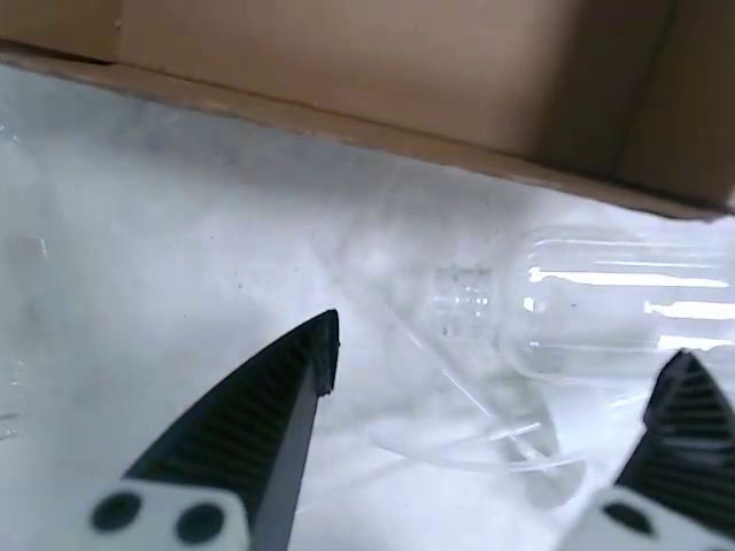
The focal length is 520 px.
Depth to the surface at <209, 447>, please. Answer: Approximately 3.7 inches
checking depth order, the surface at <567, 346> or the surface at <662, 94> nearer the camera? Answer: The surface at <662, 94>
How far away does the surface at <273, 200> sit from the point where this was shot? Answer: Approximately 6.2 inches
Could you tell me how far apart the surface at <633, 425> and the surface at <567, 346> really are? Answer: Approximately 1.4 inches
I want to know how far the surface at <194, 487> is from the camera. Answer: Approximately 3.3 inches
